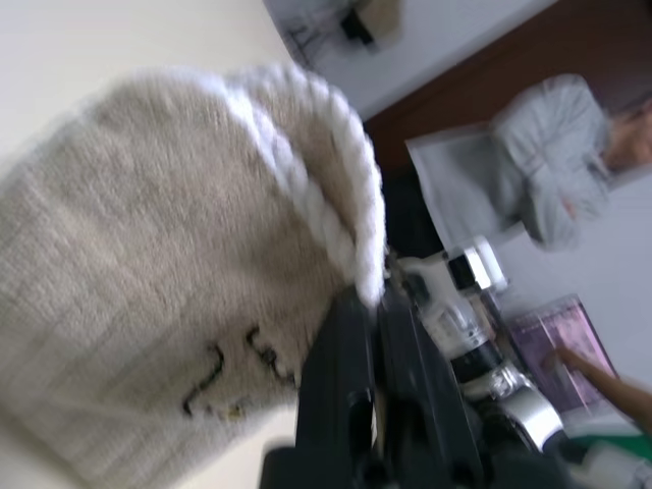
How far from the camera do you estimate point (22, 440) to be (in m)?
0.181

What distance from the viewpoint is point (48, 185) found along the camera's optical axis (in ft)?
0.536

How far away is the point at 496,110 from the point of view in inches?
75.92

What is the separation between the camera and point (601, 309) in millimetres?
1977

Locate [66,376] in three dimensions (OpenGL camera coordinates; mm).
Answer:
(-121, -60, -188)

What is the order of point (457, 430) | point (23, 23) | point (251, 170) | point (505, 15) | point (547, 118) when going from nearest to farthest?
point (457, 430) → point (251, 170) → point (23, 23) → point (547, 118) → point (505, 15)

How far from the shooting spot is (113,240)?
0.573 ft

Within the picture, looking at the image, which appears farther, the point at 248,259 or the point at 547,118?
the point at 547,118

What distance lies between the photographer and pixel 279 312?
184 millimetres

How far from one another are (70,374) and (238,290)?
8.9 centimetres

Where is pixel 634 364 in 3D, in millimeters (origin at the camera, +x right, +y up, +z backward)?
(1507, -561, -1948)

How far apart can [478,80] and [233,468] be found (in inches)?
82.67

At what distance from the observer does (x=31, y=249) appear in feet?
0.544

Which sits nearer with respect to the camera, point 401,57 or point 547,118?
point 547,118

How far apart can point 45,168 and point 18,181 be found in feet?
0.037

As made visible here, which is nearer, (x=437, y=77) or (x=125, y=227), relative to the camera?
(x=125, y=227)

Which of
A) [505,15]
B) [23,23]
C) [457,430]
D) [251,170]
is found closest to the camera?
[457,430]

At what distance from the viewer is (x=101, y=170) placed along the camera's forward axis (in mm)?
165

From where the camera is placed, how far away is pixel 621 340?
1957 millimetres

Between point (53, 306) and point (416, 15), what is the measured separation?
90.49 inches

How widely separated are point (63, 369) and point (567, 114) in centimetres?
134.9

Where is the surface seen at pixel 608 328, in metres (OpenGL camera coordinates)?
(1.402, -0.392, -1.973)

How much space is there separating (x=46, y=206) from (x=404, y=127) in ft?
6.858
